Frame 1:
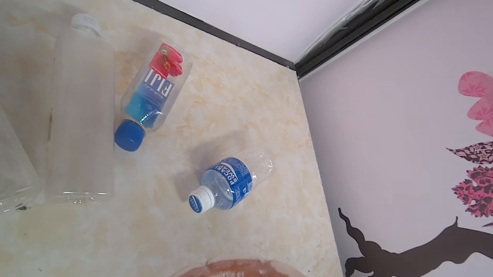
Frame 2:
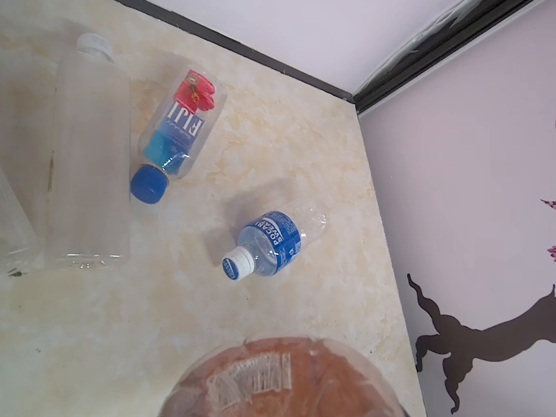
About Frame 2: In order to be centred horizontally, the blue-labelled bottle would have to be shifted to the right.
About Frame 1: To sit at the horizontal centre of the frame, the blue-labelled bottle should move right.
